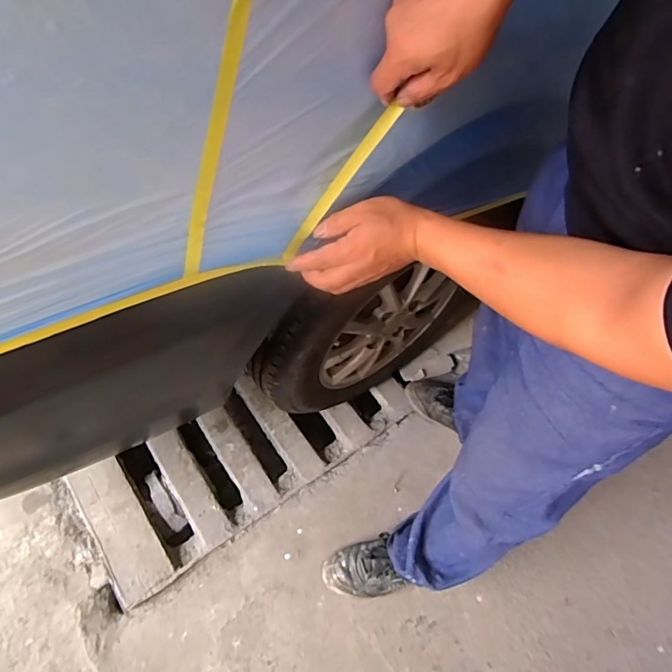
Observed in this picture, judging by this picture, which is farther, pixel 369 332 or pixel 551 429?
pixel 369 332

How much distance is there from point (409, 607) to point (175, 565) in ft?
1.59

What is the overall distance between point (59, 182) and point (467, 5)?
0.31 m

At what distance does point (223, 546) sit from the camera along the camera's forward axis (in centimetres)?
96.9

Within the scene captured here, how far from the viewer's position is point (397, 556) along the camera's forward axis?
0.87 metres

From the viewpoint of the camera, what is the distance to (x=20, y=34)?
0.26 metres

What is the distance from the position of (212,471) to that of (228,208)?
0.93m

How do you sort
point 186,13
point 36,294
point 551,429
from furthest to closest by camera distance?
point 551,429 > point 36,294 > point 186,13

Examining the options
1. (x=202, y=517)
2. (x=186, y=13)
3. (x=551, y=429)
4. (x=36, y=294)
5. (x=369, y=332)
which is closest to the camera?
(x=186, y=13)

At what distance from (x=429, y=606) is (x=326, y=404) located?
46.1 centimetres

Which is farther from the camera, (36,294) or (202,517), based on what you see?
(202,517)

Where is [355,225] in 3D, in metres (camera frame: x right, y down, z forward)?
(0.019, -0.110, 0.460)

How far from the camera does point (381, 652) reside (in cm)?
88.3

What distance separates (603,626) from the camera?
36.56 inches

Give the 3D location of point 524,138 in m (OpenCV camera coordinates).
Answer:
(0.247, -0.259, 0.606)

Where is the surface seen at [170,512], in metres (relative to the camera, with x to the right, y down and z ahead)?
(-0.359, 0.383, 1.005)

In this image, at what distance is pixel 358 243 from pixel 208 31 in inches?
8.35

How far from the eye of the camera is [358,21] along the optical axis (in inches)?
14.63

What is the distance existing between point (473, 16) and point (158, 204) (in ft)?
0.91

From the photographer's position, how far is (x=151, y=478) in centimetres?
104.5

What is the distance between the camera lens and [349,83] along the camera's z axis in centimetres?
40.9

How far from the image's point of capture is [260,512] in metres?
1.01

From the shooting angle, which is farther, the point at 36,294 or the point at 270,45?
the point at 36,294
